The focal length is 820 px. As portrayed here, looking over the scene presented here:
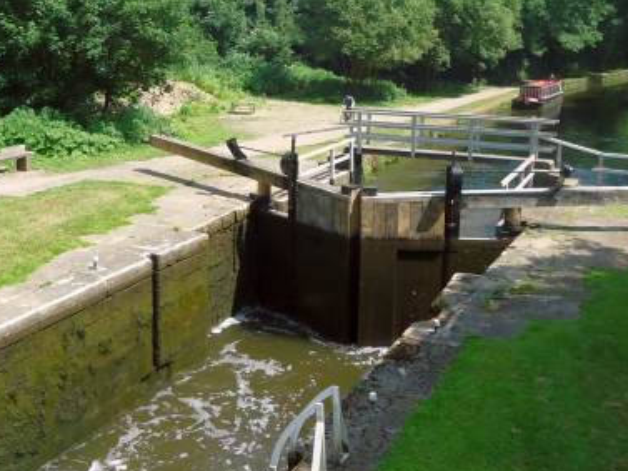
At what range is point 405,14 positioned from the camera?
126ft

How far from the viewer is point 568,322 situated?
860cm

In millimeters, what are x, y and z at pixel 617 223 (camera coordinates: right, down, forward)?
(4685, -189, 12771)

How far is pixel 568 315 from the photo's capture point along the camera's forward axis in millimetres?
8822

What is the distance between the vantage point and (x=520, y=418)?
6.55m

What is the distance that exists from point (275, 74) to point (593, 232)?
29.2 meters

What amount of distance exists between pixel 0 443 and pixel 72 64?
12586 millimetres

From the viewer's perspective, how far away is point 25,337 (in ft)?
28.3

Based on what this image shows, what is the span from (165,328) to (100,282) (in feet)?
5.86

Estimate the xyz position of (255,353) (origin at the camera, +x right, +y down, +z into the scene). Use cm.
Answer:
(-87, 176, 1228)

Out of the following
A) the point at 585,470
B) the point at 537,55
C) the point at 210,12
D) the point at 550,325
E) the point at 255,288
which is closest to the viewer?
the point at 585,470

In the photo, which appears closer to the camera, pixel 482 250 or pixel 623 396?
pixel 623 396

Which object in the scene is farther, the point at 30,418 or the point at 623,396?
the point at 30,418

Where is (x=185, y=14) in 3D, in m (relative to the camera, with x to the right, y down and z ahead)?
(-3.29, -5.67, 20.54)

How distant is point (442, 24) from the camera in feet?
148

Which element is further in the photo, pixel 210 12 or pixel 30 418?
pixel 210 12

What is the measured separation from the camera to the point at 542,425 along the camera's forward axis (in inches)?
254

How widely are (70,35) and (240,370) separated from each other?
10.3 m

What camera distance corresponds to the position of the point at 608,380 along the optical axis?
732 centimetres

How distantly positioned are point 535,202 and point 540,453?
689cm

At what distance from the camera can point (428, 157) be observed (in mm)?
16147

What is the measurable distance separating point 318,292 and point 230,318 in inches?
59.7

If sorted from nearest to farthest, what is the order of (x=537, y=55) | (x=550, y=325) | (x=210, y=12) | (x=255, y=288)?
(x=550, y=325)
(x=255, y=288)
(x=210, y=12)
(x=537, y=55)
